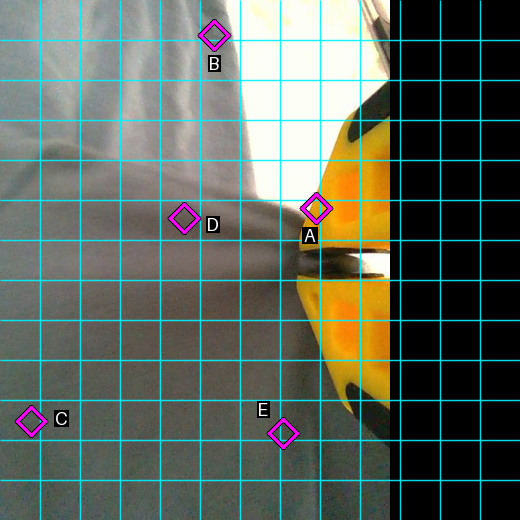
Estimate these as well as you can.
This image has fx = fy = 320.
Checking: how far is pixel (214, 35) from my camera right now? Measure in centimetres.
21.9 cm
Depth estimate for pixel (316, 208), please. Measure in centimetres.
7.9 cm
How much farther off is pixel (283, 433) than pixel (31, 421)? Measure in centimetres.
2.8 cm
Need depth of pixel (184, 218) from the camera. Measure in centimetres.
13.1 cm
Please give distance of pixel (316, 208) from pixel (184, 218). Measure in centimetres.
6.3 cm
